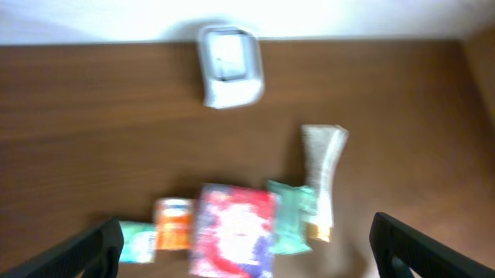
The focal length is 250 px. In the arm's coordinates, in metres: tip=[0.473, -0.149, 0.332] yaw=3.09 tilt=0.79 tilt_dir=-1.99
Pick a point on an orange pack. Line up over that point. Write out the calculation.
Orange pack: at (174, 208)
Going straight down, the gripper lands at: (177, 212)
Error right in the image ≈ -0.004 m
Error up in the image ≈ 0.006 m
Image right, in the arm's axes = (cos(yaw), sin(yaw)) = (cos(3.09), sin(3.09)) = (-0.999, 0.052)
Image up, in the arm's axes = (-sin(yaw), cos(yaw)) = (-0.052, -0.999)
Move = error right * image right + error up * image up = -0.004 * (-0.999, 0.052) + 0.006 * (-0.052, -0.999) = (0.004, -0.006) m
Target = tip + move = (0.473, -0.149) + (0.004, -0.006) = (0.477, -0.155) m
Distance to move = sqrt(0.004^2 + (-0.006)^2) = 0.007 m
Lined up before moving (within 0.02 m)? 0.007 < 0.02, so yes
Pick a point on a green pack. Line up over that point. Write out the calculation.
Green pack: at (296, 197)
Going straight down, the gripper lands at: (177, 212)
Error right in the image ≈ 0.205 m
Error up in the image ≈ 0.026 m
Image right, in the arm's axes = (cos(yaw), sin(yaw)) = (cos(3.09), sin(3.09)) = (-0.999, 0.052)
Image up, in the arm's axes = (-sin(yaw), cos(yaw)) = (-0.052, -0.999)
Move = error right * image right + error up * image up = 0.205 * (-0.999, 0.052) + 0.026 * (-0.052, -0.999) = (-0.206, -0.015) m
Target = tip + move = (0.473, -0.149) + (-0.206, -0.015) = (0.267, -0.164) m
Distance to move = sqrt((-0.206)^2 + (-0.015)^2) = 0.207 m
Lined up before moving (within 0.02 m)? 0.207 >= 0.02, so no
